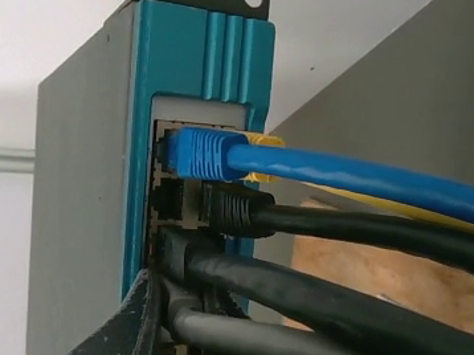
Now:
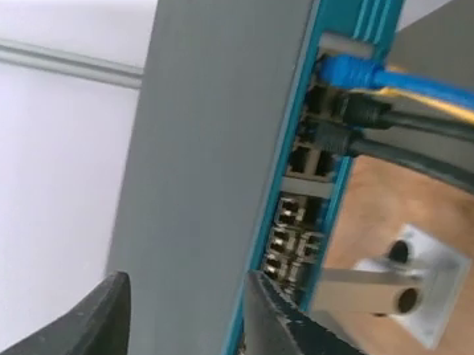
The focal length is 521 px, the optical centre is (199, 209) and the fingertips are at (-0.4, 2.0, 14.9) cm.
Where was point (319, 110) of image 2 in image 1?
[180, 214]
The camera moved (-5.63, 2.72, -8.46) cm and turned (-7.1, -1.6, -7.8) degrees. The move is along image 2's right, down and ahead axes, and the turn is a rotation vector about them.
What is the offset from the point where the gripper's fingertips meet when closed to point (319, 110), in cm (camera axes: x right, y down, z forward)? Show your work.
Match in image 1: (180, 214)
Lens distortion: small
Without the rotation = (180, 214) rotated by (7.1, 1.6, 7.8) degrees = (198, 148)
Disparity in x = 198 - 319 = -121 px
Pixels from centre = 198 - 199 = -1 px
Depth = (focal length * move right - pixels from centre * move ahead) / disparity = (521 * (-5.63) - (-1) * (-8.46)) / (-121) = (-2933.23 - 8.46) / (-121) = -2941.69 / (-121) = 24.3 cm
Right of the camera = (x - centre x) * depth / focal length = (319 - 199) * 24.3 / 521 = 5.6 cm
Down from the camera = (y - centre y) * depth / focal length = (110 - 209) * 24.3 / 521 = -4.6 cm
From the fingertips = (right, down, depth) - fingertips = (5.6, -4.6, 24.3) - (-0.4, 2.0, 14.9) = (6.0, -6.6, 9.4) cm
Between the fingers? no
